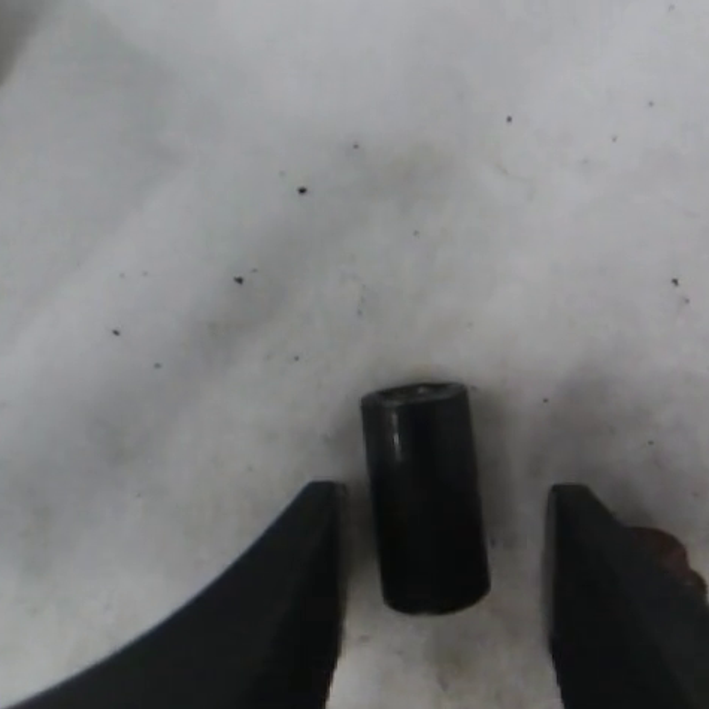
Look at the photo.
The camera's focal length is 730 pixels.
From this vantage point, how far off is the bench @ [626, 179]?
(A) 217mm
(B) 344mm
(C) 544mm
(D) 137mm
D

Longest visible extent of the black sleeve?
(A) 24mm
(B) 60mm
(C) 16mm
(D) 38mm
D

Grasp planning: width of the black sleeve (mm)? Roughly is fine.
18mm.

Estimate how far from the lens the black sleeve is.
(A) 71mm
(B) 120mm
B

